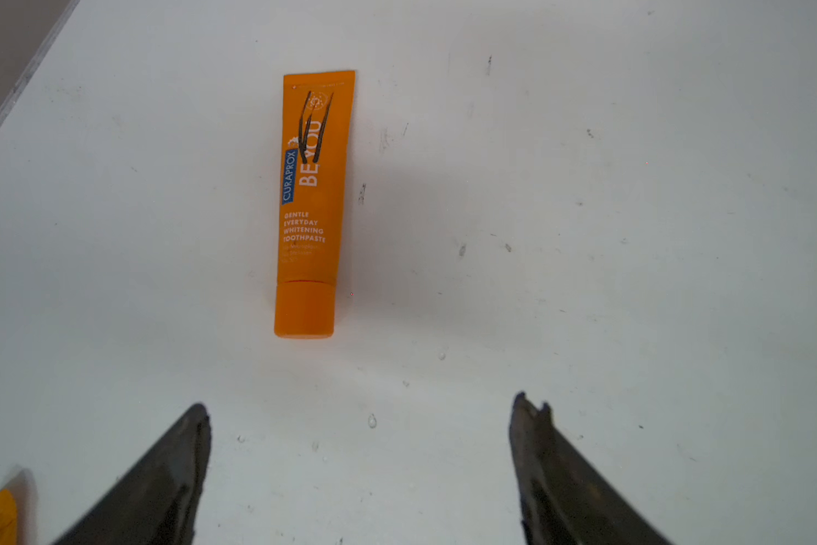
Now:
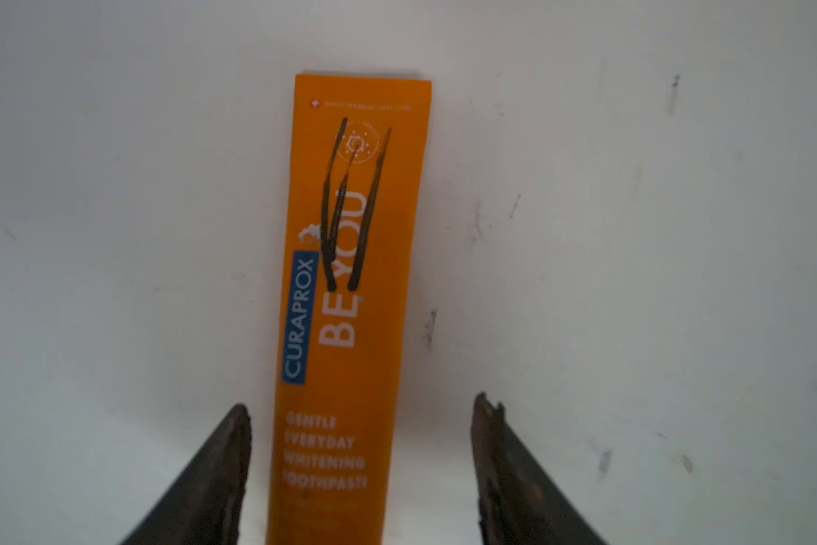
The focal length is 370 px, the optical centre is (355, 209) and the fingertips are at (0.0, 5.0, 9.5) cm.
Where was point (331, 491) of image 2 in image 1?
[307, 240]
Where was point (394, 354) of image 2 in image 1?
[338, 191]
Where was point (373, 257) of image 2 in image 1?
[325, 148]
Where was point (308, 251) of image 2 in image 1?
[293, 148]
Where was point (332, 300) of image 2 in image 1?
[305, 167]
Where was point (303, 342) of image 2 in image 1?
[291, 185]
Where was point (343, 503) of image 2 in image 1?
[313, 245]
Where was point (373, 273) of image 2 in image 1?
[325, 155]
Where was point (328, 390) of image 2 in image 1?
[304, 202]
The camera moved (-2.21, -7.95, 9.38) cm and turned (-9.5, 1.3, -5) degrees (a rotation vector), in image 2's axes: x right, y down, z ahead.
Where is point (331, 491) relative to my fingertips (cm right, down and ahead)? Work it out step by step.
Same point in image 1: (307, 240)
Lens distortion: small
Corrected for the turn = (307, 240) rotated by (9.5, -1.3, 5) degrees = (299, 174)
Shift in y = 174 − 491 = -317 px
Pixels from centre = 174 − 209 = -35 px
Depth = (focal length × move down − pixels from centre × move ahead) / shift = (370 × (-7.95) − (-35) × 9.38) / (-317) = (-2941.5 − (-328.3)) / (-317) = -2613.2 / (-317) = 8.2 cm
Right of the camera ≈ -0.5 cm
Down from the camera ≈ 5.9 cm
Offset = (right, down, depth) − fingertips = (-0.5, 5.9, 8.2) − (0.0, 5.0, 9.5) = (-0.5, 0.9, -1.3) cm
Is that point where the fingertips would close? yes
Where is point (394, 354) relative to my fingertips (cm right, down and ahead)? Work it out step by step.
Same point in image 1: (338, 191)
Lens distortion: small
Corrected for the turn = (338, 191) rotated by (9.5, -1.3, 5) degrees = (333, 127)
Shift in y = 127 − 354 = -227 px
Pixels from centre = 127 − 209 = -82 px
Depth = (focal length × move down − pixels from centre × move ahead) / shift = (370 × (-7.95) − (-82) × 9.38) / (-227) = (-2941.5 − (-769.16)) / (-227) = -2172.34 / (-227) = 9.6 cm
Right of the camera ≈ 1.0 cm
Down from the camera ≈ 3.5 cm
Offset = (right, down, depth) − fingertips = (1.0, 3.5, 9.6) − (0.0, 5.0, 9.5) = (1.0, -1.5, 0.1) cm
Is that point where the fingertips would close? maybe
